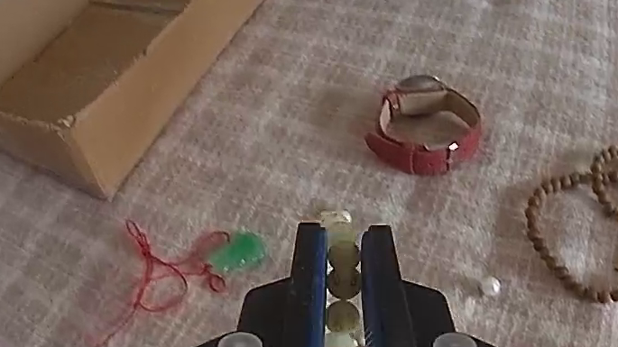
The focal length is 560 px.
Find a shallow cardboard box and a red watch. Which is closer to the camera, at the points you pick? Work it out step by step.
Shallow cardboard box: at (80, 62), depth ≈ 39.6 cm
Red watch: at (416, 95), depth ≈ 32.2 cm
Depths: 32.2 < 39.6
Answer: red watch
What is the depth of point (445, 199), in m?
0.284
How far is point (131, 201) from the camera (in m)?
0.302
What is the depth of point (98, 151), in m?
0.283
